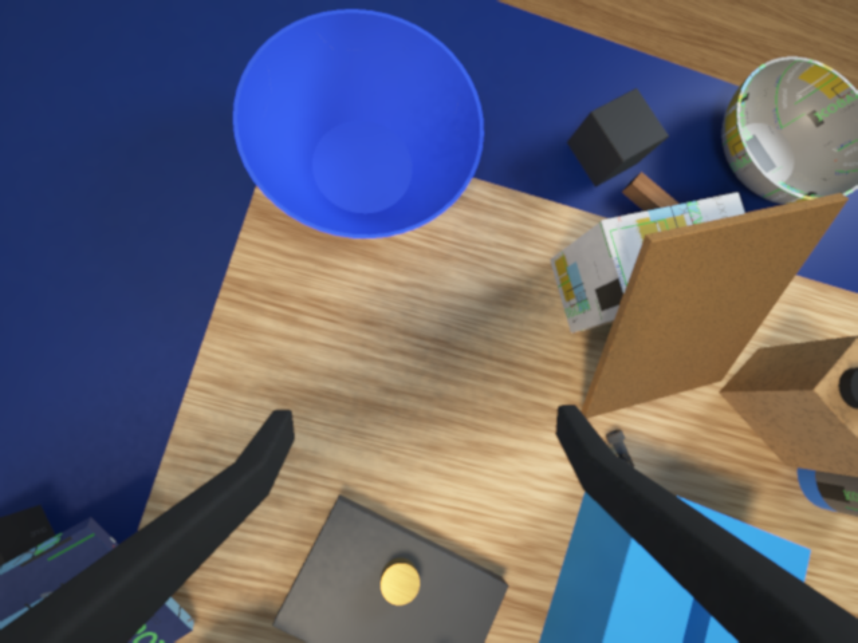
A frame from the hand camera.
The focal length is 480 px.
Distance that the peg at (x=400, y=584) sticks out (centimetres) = 1.1
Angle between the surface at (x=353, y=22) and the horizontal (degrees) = 70
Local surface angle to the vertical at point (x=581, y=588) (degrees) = 0
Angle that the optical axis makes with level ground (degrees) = 78
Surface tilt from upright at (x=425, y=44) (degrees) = 22
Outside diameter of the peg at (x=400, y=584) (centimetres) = 2.3
